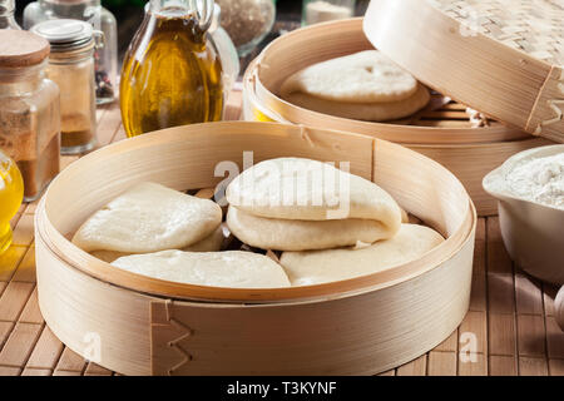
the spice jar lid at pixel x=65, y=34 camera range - 101.1 cm.
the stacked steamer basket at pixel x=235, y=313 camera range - 76.1 cm.
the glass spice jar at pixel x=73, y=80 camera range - 103.4 cm.
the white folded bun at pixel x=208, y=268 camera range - 81.8 cm.
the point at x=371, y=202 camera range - 85.7 cm.
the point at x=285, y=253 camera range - 86.0 cm.
